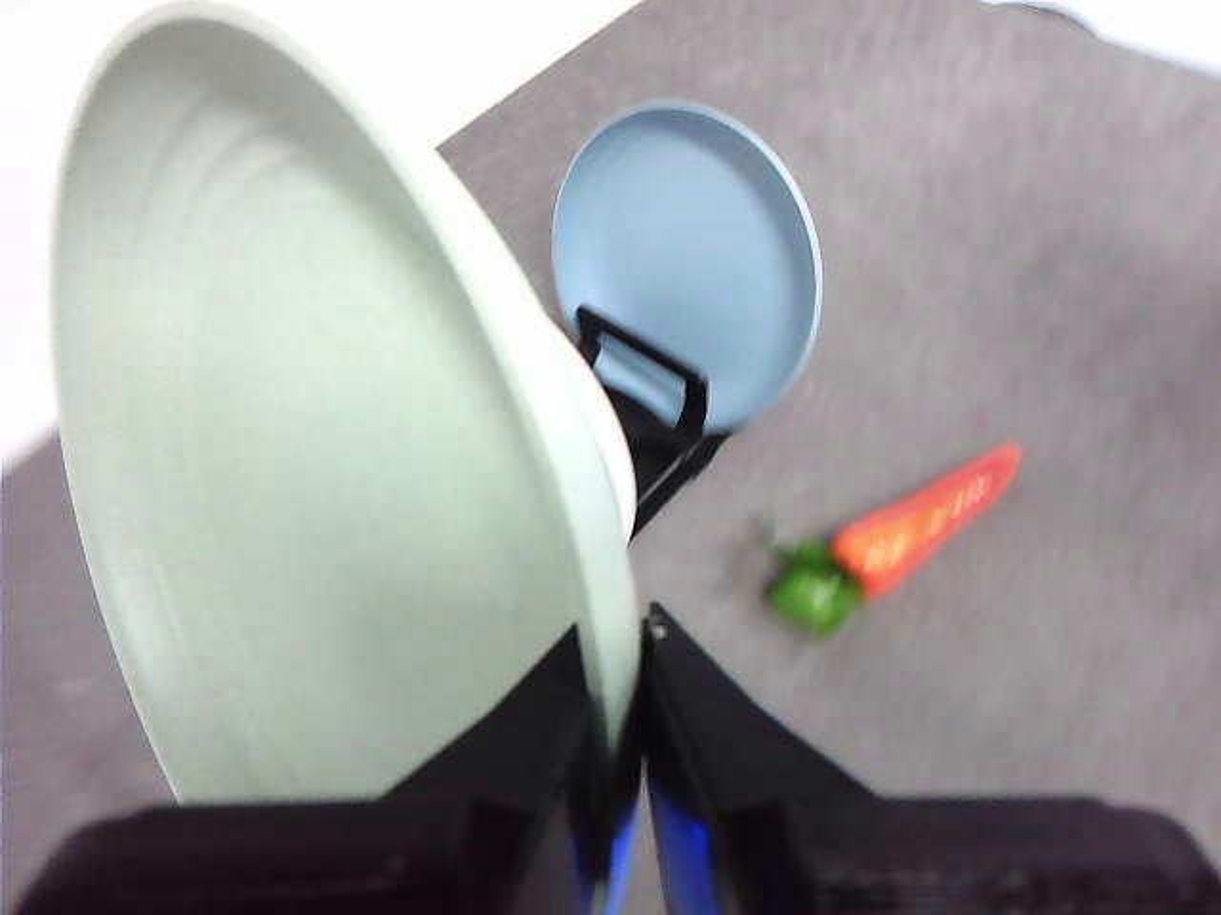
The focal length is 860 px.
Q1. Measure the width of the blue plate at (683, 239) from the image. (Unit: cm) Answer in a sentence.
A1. The span of the blue plate at (683, 239) from edge to edge is 18.7 cm.

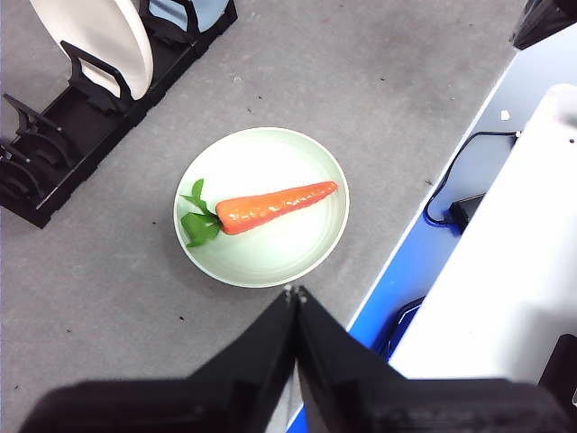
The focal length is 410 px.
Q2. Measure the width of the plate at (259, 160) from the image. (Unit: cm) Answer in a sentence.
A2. The span of the plate at (259, 160) from edge to edge is 19.9 cm.

